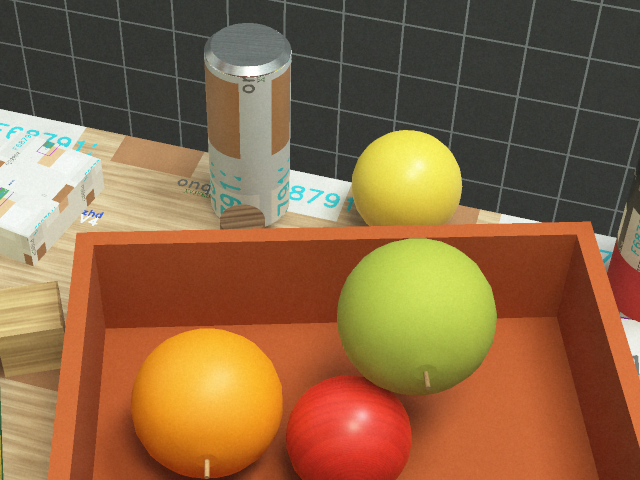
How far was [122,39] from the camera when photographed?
123.0 cm

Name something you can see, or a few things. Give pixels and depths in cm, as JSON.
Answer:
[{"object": "block", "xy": [31, 328], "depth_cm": 70.5}, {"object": "can", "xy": [249, 118], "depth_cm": 75.0}]

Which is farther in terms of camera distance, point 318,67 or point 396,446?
point 318,67

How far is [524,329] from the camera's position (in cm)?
75.8

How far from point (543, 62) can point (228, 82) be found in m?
0.461

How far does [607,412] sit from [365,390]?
134 millimetres

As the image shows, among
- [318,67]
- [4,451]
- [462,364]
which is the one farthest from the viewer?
[318,67]

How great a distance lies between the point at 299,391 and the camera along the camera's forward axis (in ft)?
2.359

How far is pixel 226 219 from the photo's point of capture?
2.566 feet

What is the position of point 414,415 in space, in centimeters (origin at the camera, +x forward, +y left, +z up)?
(70.9, -5.5, -10.1)

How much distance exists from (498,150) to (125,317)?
0.552 meters

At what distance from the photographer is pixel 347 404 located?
63.0 cm

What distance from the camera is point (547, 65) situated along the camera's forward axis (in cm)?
111.2

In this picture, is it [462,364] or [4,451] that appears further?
[4,451]

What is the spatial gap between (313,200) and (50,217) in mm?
178

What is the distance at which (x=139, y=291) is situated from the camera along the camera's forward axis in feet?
2.389

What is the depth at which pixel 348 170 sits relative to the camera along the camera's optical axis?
1265mm

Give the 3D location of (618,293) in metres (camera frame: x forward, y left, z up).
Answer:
(0.769, -0.187, -0.034)
